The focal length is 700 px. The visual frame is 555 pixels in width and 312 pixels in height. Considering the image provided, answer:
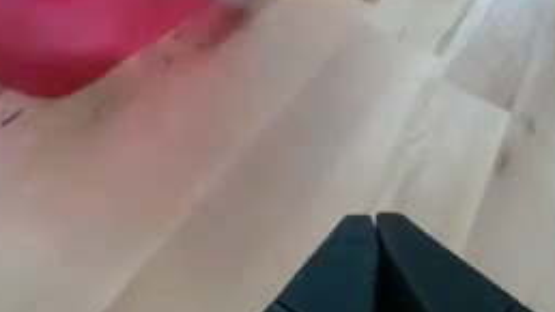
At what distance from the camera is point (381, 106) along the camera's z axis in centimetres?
31.5

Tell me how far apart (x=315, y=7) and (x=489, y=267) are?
177 mm

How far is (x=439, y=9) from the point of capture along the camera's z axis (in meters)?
0.402

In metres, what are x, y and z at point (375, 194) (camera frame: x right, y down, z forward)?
(0.038, 0.015, 0.270)

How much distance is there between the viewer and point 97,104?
0.894ft

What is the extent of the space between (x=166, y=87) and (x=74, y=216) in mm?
80

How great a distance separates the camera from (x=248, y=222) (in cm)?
24.5

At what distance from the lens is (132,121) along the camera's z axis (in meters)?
0.270

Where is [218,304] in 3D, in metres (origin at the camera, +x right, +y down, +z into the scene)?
(-0.018, 0.045, 0.217)

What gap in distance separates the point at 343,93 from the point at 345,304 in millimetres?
248

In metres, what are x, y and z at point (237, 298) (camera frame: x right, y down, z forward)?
(-0.012, 0.044, 0.220)

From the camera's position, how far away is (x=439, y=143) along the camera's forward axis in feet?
1.000

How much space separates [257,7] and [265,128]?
96mm

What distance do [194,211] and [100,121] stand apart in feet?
0.180

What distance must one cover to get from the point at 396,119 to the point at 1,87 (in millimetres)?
164

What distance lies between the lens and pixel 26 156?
24.5 cm

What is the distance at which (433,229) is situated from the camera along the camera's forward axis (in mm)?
262

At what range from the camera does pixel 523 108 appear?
0.342m
